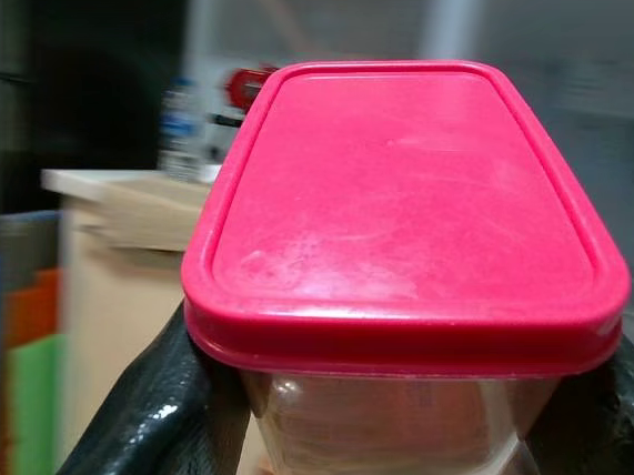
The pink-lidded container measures 6.0cm across.
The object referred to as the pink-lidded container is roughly 9.8cm long.
